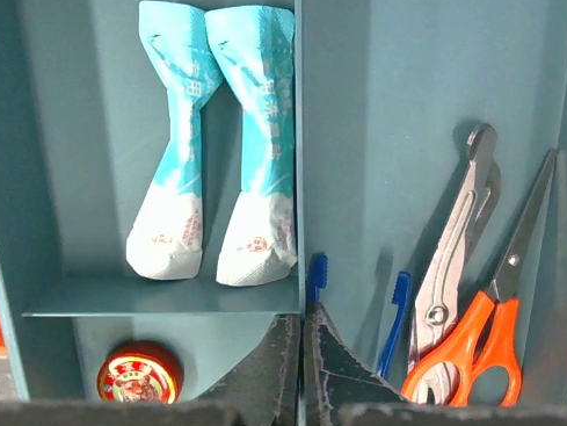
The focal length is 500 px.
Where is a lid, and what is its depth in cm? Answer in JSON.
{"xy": [142, 367], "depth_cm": 15.7}
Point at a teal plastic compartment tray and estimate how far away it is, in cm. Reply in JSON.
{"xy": [435, 53], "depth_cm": 13.6}
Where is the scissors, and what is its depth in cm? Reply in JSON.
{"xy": [445, 370], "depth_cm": 15.8}
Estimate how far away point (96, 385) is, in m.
0.160
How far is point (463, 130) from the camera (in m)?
0.143
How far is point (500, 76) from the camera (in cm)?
13.8
